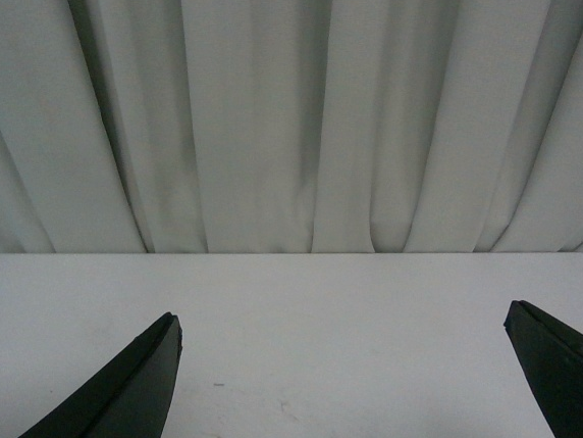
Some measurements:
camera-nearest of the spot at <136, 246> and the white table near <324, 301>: the white table near <324, 301>
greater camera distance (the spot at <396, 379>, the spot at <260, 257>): the spot at <260, 257>
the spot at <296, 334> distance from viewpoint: 44.7cm
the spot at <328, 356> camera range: 42.0cm
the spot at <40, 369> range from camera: 40.9cm
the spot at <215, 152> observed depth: 46.6cm
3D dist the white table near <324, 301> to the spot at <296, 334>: 6.3cm
